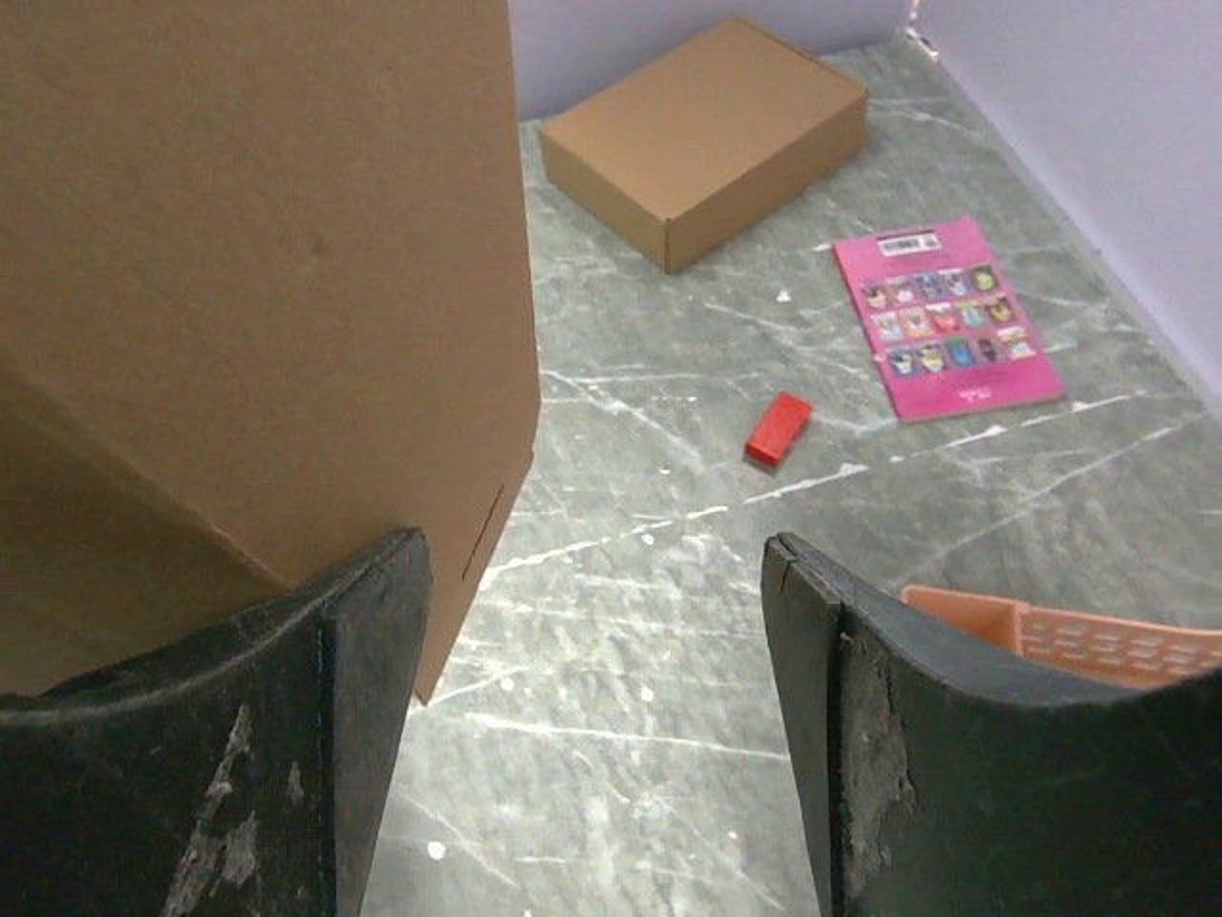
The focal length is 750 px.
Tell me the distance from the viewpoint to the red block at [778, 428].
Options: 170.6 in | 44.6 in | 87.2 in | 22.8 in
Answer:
22.8 in
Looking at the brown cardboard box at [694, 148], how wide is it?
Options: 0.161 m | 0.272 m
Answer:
0.272 m
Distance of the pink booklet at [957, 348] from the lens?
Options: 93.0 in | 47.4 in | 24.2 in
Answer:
24.2 in
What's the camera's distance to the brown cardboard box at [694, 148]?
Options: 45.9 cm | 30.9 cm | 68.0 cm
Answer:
68.0 cm
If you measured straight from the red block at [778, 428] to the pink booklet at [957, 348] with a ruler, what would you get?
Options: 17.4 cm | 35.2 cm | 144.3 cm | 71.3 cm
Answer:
17.4 cm
